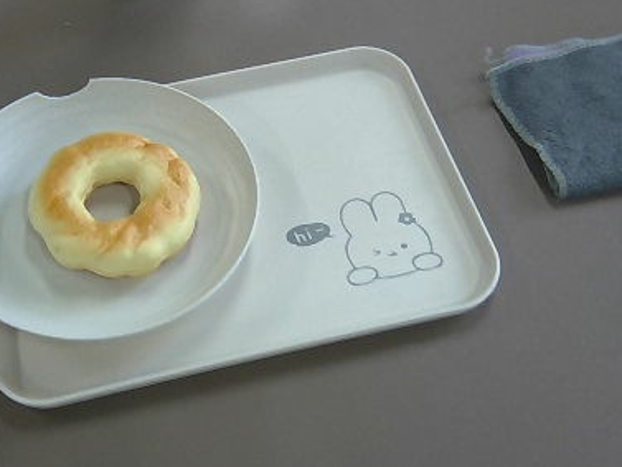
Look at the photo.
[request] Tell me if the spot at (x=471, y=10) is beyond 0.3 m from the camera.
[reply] yes
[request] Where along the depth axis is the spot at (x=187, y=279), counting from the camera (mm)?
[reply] about 462 mm
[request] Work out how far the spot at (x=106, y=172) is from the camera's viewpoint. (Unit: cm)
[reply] about 48.1 cm
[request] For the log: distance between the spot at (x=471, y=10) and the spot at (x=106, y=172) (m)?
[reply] about 0.312 m
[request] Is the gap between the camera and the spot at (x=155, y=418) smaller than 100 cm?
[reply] yes
